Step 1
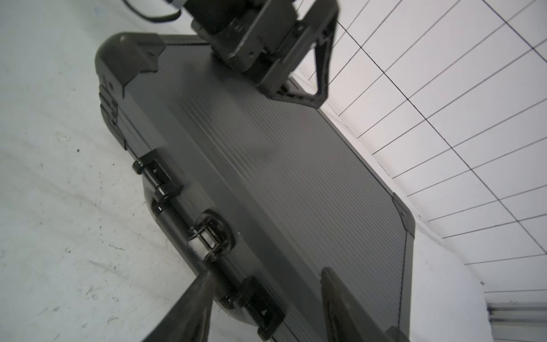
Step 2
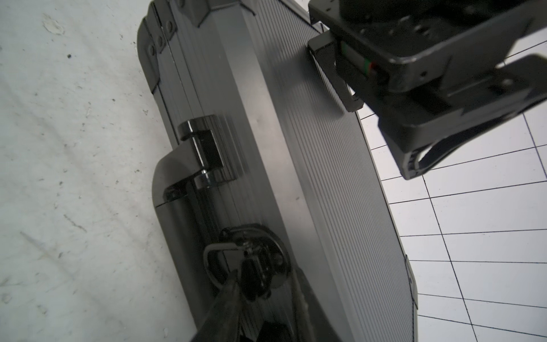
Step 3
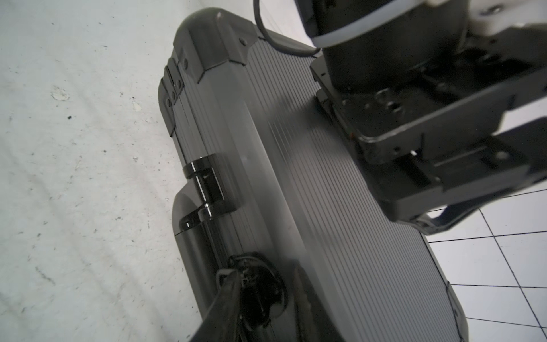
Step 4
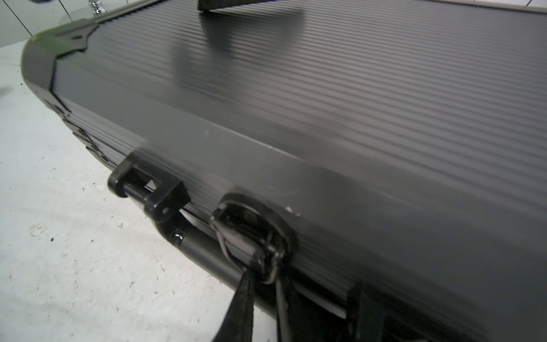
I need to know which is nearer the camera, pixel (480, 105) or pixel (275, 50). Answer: pixel (480, 105)
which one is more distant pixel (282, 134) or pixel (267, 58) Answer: pixel (267, 58)
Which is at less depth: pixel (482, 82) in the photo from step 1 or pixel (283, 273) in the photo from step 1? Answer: pixel (283, 273) in the photo from step 1
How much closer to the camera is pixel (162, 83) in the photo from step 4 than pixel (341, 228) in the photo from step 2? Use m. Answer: 0.045
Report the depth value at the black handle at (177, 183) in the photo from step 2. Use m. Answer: 0.104
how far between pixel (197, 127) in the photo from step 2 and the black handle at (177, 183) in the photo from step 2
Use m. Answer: 0.032
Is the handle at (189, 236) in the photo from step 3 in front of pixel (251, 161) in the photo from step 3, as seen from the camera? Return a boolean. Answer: False
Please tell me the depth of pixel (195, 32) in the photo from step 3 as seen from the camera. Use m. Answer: 0.114
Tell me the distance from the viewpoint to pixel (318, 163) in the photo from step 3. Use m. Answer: 0.134
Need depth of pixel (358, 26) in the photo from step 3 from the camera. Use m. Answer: 0.079
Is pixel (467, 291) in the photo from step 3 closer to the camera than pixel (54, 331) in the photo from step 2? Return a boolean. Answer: False
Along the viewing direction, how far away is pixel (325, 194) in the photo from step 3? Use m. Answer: 0.126
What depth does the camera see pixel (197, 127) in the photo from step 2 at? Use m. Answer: 0.093
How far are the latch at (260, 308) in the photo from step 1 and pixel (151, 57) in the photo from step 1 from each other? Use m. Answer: 0.199
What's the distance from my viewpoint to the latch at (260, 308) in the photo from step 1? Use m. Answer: 0.139
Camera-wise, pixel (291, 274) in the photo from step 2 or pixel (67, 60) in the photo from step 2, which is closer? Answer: pixel (291, 274) in the photo from step 2
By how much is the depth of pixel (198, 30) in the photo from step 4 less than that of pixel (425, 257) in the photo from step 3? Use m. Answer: 0.090
